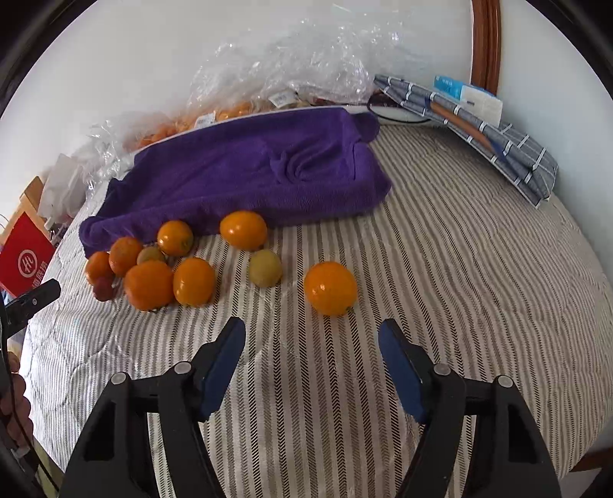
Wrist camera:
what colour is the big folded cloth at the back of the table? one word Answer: Purple
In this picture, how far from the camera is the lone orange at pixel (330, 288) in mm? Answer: 134 mm
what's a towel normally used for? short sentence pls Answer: It's used for drying or wiping things.
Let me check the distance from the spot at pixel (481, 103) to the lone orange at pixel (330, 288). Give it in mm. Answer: 399 mm
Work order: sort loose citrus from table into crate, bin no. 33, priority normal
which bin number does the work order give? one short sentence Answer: The work order gives bin number 33.
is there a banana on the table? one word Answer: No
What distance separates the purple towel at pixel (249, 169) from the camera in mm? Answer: 254 mm
